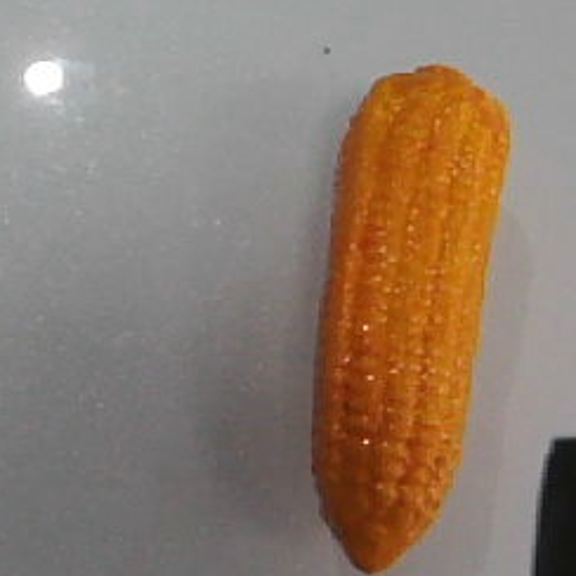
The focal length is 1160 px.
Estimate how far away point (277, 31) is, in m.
0.376
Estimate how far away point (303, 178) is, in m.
0.354
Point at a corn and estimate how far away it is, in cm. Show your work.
Position in the image: (428, 138)
Opposite edges: (359, 568), (437, 67)
Apparent size = √((437 - 359)² + (568 - 67)²) = 507 px
Real size ≈ 13.5 cm
Distance = focal length · real size / apparent size = 1160 · 13.5 / 507 = 30.9 cm
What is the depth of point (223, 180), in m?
0.354
